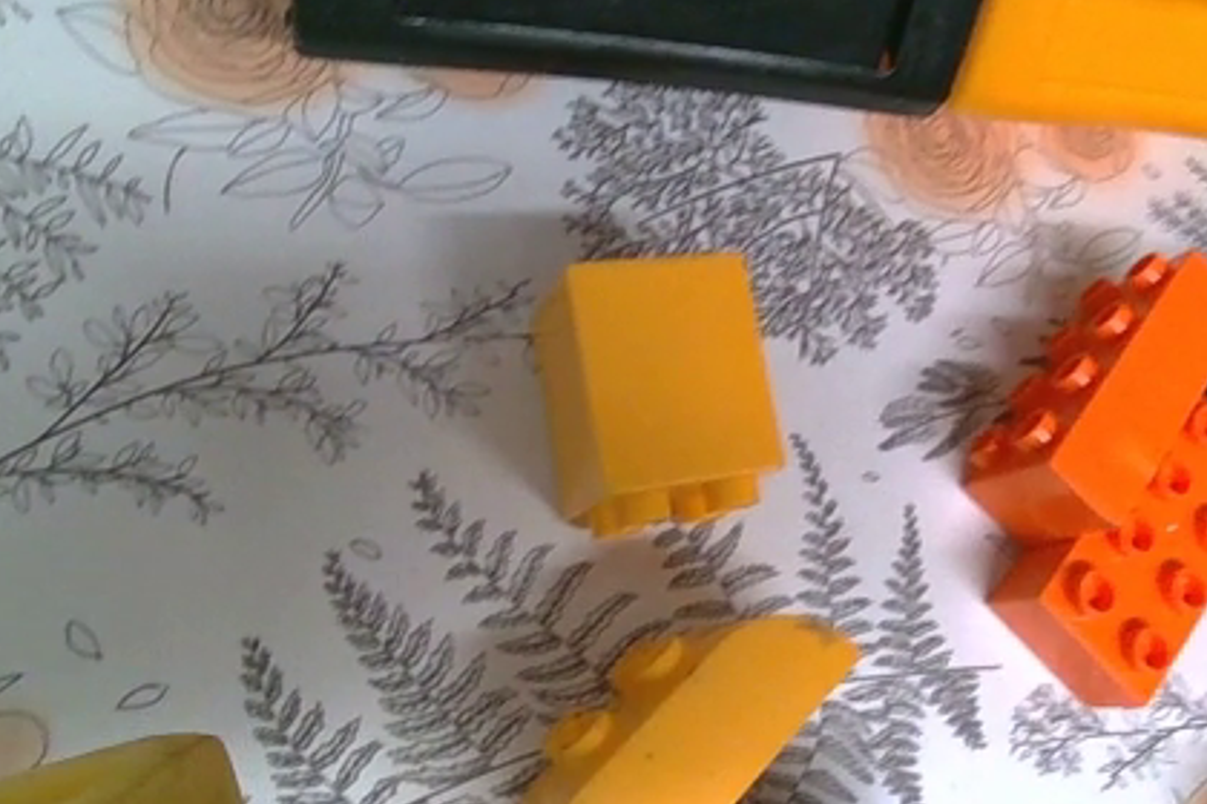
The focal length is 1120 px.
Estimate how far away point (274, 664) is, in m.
0.179
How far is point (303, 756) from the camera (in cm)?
17.7
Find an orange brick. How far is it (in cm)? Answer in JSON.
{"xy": [1107, 604], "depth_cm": 21.4}
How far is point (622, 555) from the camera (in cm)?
20.4
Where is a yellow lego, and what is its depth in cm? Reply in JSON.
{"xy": [648, 346], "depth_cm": 18.2}
